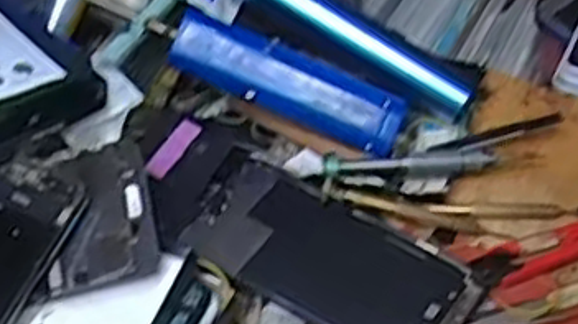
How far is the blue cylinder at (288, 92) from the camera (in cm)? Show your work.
Edge pixels: (176, 32), (400, 132)
Actual size ~ 13.8 cm
Size in pixels = sqrt((400 - 176)**2 + (132 - 32)**2) = 245 px
Focal length ~ 930 px
Distance = focal length * actual size / size in pixels = 930 * 13.8 / 245 = 52.4 cm
